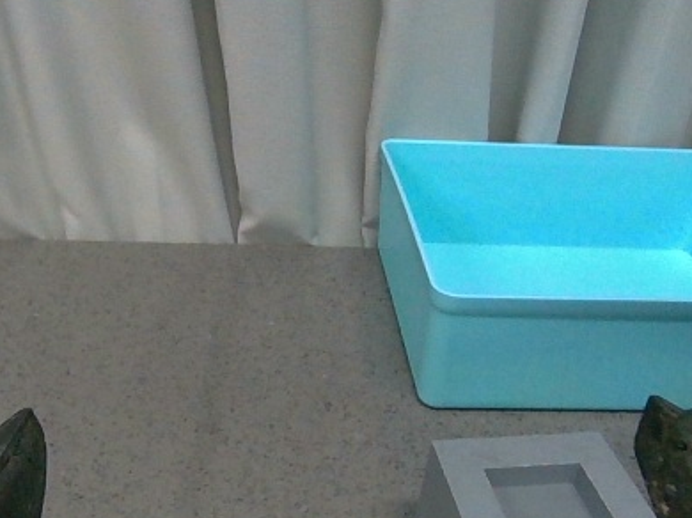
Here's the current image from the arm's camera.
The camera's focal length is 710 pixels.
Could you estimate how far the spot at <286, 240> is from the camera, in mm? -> 661 mm
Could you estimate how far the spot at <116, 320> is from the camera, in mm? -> 549 mm
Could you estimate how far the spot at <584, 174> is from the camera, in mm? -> 675 mm
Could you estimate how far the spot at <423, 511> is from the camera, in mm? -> 372 mm
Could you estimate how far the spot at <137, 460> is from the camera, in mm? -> 427 mm
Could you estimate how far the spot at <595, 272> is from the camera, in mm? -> 683 mm
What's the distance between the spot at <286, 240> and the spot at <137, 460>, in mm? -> 284 mm
